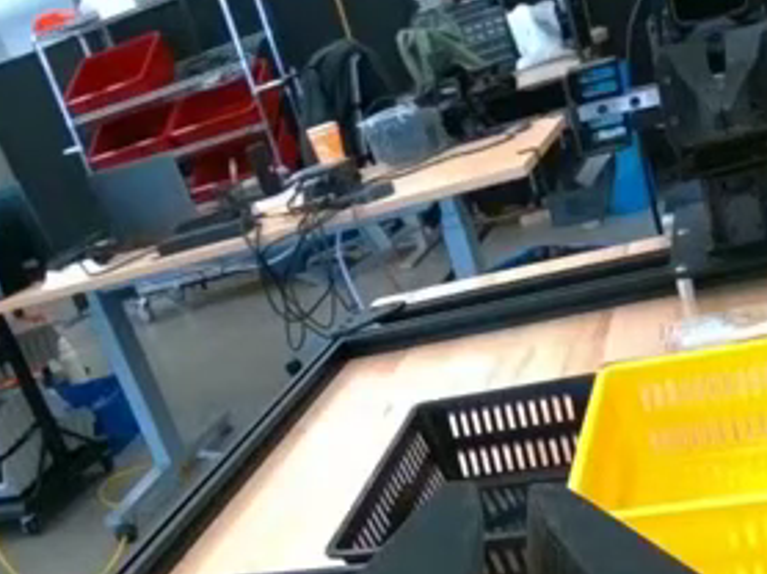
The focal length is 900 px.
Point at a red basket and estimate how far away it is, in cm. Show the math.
Pixel: (125, 73)
Edge pixels: (67, 89), (169, 55)
Size in the image = sqrt((169 - 67)^2 + (89 - 55)^2) = 108 px
True size: about 59.2 cm
Distance from the camera = focal length * true size / size in the image = 900 * 59.2 / 108 = 493.3 cm
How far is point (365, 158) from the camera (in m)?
2.783
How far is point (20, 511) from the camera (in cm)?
306.9
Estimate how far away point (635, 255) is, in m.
0.812
